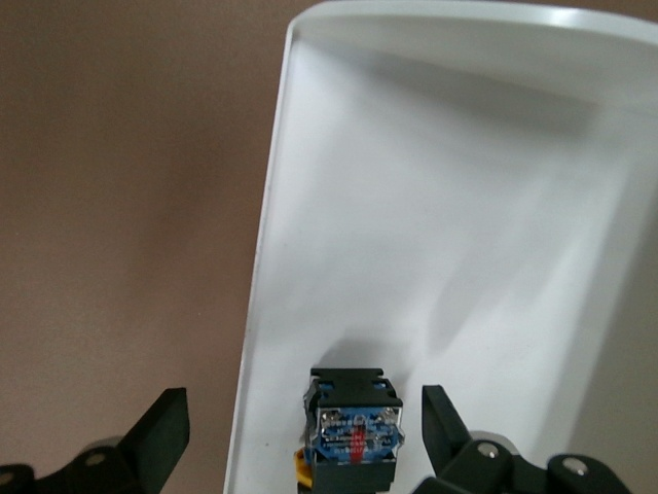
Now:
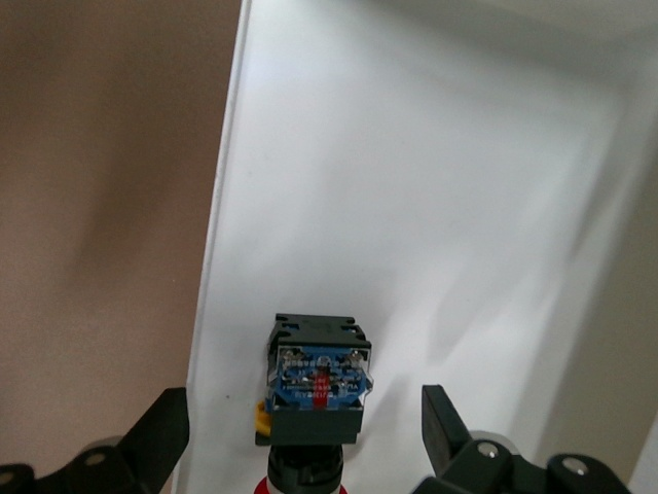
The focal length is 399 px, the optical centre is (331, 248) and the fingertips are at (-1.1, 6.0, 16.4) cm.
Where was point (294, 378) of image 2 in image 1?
[333, 435]
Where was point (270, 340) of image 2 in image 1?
[309, 397]
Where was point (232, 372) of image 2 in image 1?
[271, 420]
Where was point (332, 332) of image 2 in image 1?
[365, 389]
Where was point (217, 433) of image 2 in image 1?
[258, 478]
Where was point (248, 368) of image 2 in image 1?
[285, 417]
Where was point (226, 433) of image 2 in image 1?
[267, 479]
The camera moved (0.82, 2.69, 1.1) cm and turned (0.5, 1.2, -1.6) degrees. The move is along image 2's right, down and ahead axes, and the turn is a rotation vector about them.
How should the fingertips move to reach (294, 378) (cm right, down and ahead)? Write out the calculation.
In image 1: (333, 435)
Lens distortion: small
With the camera's turn undone = (333, 435) rotated by (-0.5, -1.2, 1.6) degrees = (319, 439)
Parallax in y = 439 − 378 = 61 px
Pixels from centre = 439 − 248 = 191 px
Depth = (focal length × move down − pixels from centre × move ahead) ÷ parallax = (399 × 2.69 − 191 × 1.1) ÷ 61 = (1073.31 − 210.1) ÷ 61 = 863.21 ÷ 61 = 14.2 cm
Right of the camera = (x − centre x) × depth ÷ focal length = (294 − 331) × 14.2 ÷ 399 = -1.3 cm
Down from the camera = (y − centre y) × depth ÷ focal length = (378 − 248) × 14.2 ÷ 399 = 4.6 cm
From the fingertips = (right, down, depth) − fingertips = (-1.3, 4.6, 14.2) − (-1.1, 6.0, 16.4) = (-0.2, -1.4, -2.2) cm
Between the fingers? maybe
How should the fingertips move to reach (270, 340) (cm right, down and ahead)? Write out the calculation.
In image 1: (309, 397)
Lens distortion: small
With the camera's turn undone = (309, 397) rotated by (-0.5, -1.2, 1.6) degrees = (296, 400)
Parallax in y = 400 − 340 = 60 px
Pixels from centre = 400 − 248 = 152 px
Depth = (focal length × move down − pixels from centre × move ahead) ÷ parallax = (399 × 2.69 − 152 × 1.1) ÷ 60 = (1073.31 − 167.2) ÷ 60 = 906.11 ÷ 60 = 15.1 cm
Right of the camera = (x − centre x) × depth ÷ focal length = (270 − 331) × 15.1 ÷ 399 = -2.3 cm
Down from the camera = (y − centre y) × depth ÷ focal length = (340 − 248) × 15.1 ÷ 399 = 3.5 cm
From the fingertips = (right, down, depth) − fingertips = (-2.3, 3.5, 15.1) − (-1.1, 6.0, 16.4) = (-1.2, -2.5, -1.3) cm
Between the fingers? no
